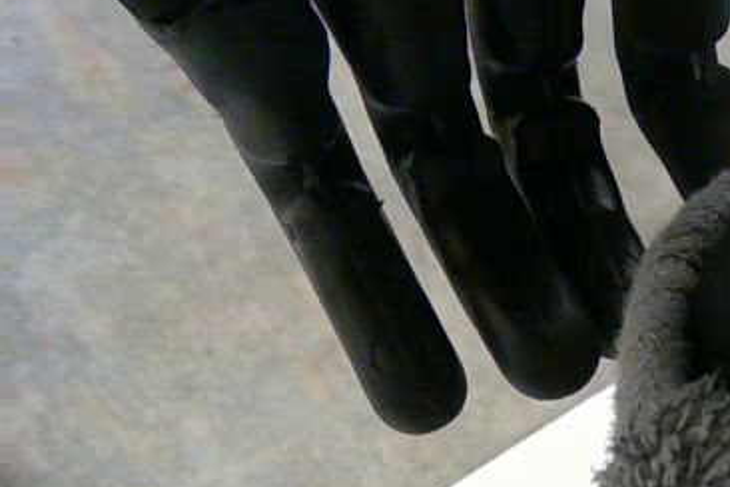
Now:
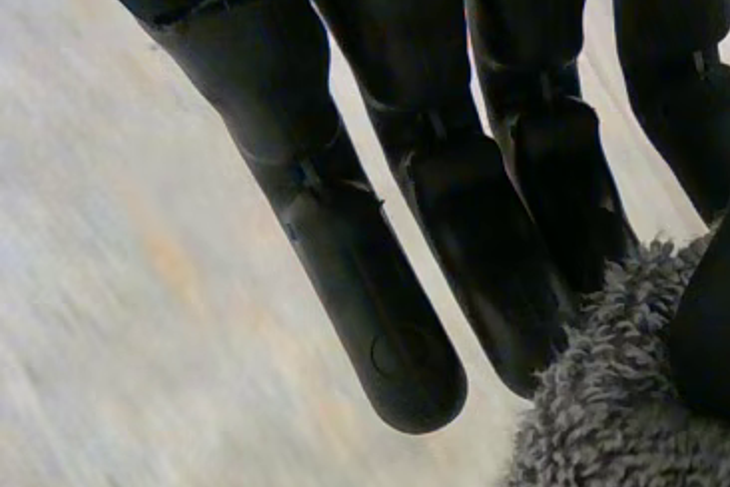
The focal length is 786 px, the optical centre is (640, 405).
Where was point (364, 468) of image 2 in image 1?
[138, 122]
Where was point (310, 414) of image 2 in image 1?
[77, 70]
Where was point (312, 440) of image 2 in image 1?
[84, 94]
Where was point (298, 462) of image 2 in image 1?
[75, 114]
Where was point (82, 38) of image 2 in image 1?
out of view
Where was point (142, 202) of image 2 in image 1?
out of view
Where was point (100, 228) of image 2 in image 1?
out of view
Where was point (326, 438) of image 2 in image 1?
[97, 93]
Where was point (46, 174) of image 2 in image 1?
out of view
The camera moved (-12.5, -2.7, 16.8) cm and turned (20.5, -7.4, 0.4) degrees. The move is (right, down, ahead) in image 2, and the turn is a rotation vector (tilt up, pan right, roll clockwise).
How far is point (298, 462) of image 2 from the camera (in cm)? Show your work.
In image 1: (75, 114)
Lens distortion: too large to triangulate
Depth by eye ~ 52.8 cm
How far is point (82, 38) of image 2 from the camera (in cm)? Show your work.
In image 1: out of view, so can't triangulate
Depth by eye ~ 54.0 cm
